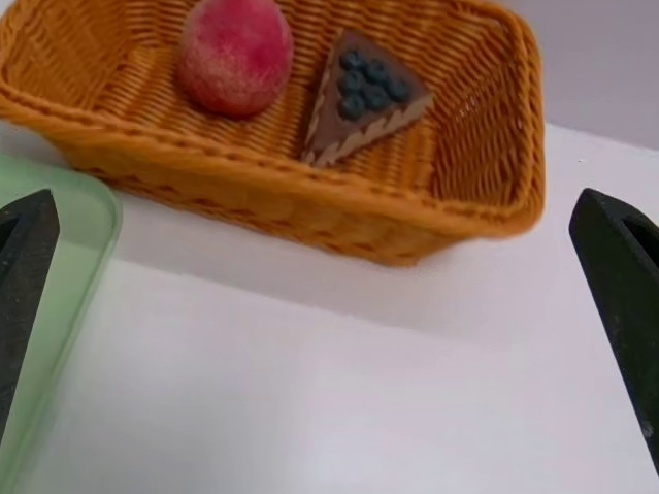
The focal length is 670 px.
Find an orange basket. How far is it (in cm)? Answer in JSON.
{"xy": [259, 194], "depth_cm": 35.7}
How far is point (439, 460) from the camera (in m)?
0.336
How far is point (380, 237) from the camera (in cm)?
36.7
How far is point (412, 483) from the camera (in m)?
0.328
